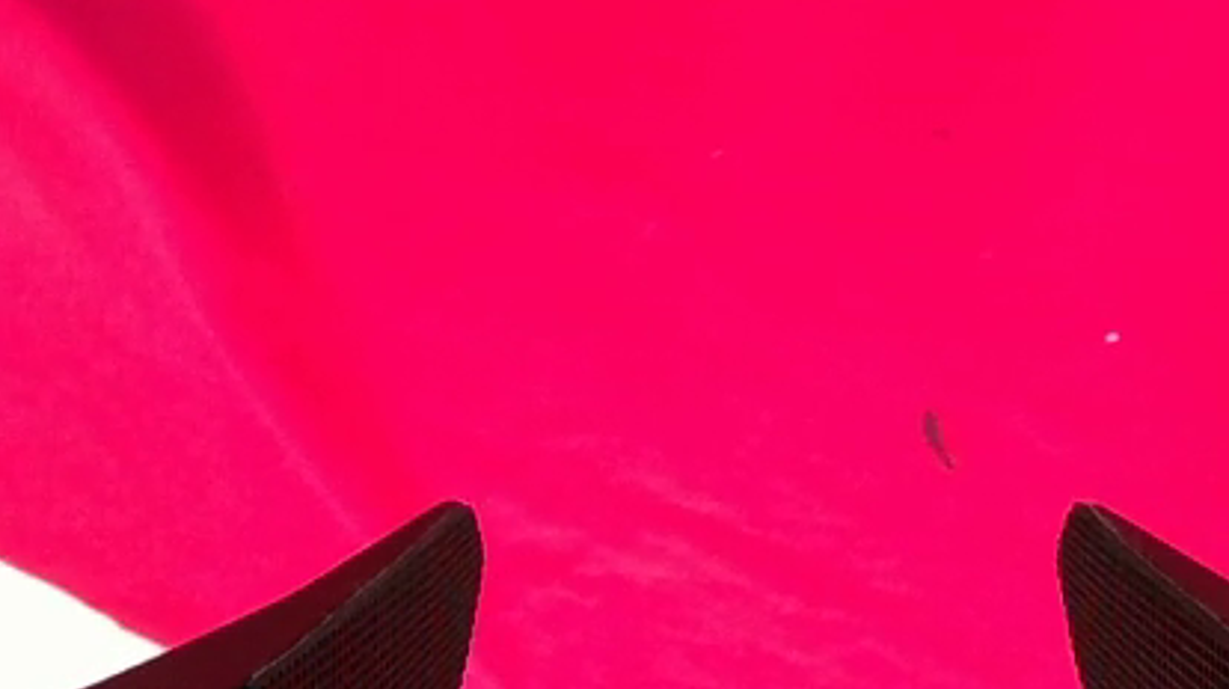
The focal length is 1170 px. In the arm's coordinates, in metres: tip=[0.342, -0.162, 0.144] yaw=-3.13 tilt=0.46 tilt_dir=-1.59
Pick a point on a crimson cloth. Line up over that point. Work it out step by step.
Crimson cloth: pixel (761, 135)
Going straight down, the gripper lands at: (763, 244)
Error right in the picture ≈ 0.000 m
Error up in the picture ≈ 0.025 m
Picture right, in the arm's axes = (cos(yaw), sin(yaw)) = (cos(-3.13), sin(-3.13)) = (-1.000, -0.012)
Picture up, in the arm's axes = (-sin(yaw), cos(yaw)) = (0.012, -1.000)
Move = error right × picture right + error up × picture up = 0.000 × (-1.000, -0.012) + 0.025 × (0.012, -1.000) = (0.000, -0.025) m
Target = tip + move = (0.342, -0.162) + (0.000, -0.025) = (0.342, -0.187) m
Distance to move = √(0.000² + (-0.025)²) = 0.025 m
Lined up already (within 0.02 m)? 0.025 ≥ 0.02, so no
